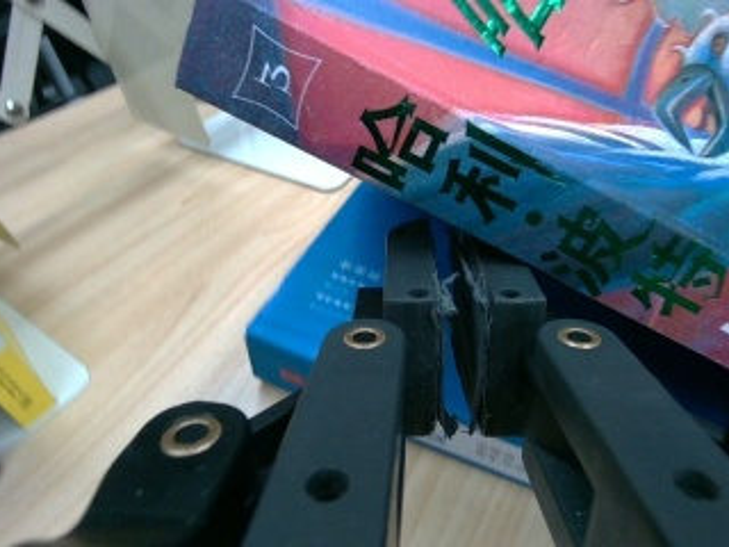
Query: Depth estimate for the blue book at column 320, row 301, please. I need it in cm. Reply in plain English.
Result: The blue book at column 320, row 301 has a depth from the camera of 19.6cm.
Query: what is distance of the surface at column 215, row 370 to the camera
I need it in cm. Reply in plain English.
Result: From where the picture was taken, the surface at column 215, row 370 is about 21.6cm away.
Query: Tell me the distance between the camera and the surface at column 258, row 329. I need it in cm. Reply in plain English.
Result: The surface at column 258, row 329 sits 18.9cm from the camera.
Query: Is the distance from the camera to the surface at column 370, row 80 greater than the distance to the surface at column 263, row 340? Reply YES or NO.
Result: NO
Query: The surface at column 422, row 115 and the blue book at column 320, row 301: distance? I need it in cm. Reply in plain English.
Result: Straight-line distance, the surface at column 422, row 115 to the blue book at column 320, row 301: 11.1cm.
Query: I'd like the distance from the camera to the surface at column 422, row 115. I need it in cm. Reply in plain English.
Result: By my estimate, the surface at column 422, row 115 is 9.7cm from the camera.
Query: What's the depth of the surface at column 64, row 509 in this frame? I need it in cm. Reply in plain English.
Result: The camera sees the surface at column 64, row 509 at a depth of 18.0cm.
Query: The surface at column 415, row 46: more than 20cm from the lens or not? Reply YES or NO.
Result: NO
